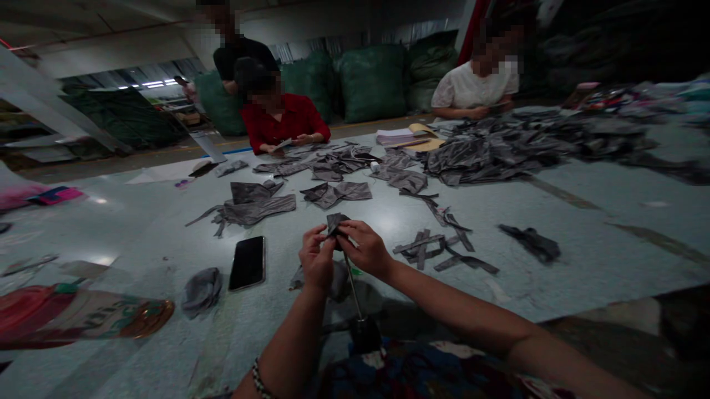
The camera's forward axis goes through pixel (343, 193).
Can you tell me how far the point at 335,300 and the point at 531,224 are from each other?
537 millimetres

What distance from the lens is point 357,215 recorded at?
0.528m

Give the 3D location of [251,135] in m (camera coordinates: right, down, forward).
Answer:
(-0.551, -0.465, 1.020)

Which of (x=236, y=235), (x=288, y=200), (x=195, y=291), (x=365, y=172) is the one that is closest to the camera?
(x=195, y=291)

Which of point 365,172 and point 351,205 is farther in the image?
point 365,172

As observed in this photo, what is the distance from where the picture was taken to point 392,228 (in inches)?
18.55

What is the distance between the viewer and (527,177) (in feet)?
1.921

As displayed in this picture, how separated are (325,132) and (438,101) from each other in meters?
0.852

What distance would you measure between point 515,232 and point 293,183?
28.44 inches

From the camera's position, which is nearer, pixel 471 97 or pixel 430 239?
pixel 430 239

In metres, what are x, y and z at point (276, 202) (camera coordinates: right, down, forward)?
(-0.242, 0.041, 0.623)

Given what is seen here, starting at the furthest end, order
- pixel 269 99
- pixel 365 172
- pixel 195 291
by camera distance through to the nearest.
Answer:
pixel 269 99 → pixel 365 172 → pixel 195 291

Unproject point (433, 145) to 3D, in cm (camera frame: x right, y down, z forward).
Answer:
(45.3, -32.4, 84.8)

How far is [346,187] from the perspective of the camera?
644 millimetres

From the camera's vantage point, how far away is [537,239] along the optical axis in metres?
0.366

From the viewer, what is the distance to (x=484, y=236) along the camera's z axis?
41.8cm

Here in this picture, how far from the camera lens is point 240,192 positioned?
0.603 meters

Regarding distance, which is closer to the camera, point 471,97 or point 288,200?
point 288,200

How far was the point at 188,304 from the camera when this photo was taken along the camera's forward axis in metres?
0.354

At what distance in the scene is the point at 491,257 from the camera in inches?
14.70

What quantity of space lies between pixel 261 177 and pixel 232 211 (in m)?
0.295

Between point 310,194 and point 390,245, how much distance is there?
33.4 cm

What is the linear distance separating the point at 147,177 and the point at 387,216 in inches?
58.55
